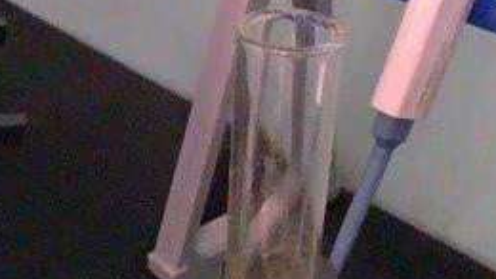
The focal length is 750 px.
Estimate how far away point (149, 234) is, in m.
0.502
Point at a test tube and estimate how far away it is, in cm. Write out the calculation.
Position in the image: (292, 205)
Edge pixels: (230, 217), (321, 226)
Size in the image = sqrt((321 - 230)^2 + (226 - 217)^2) = 91 px
Real size ≈ 1.5 cm
Distance = focal length * real size / size in the image = 750 * 1.5 / 91 = 12.4 cm
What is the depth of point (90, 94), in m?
0.680
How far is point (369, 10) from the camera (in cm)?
52.8
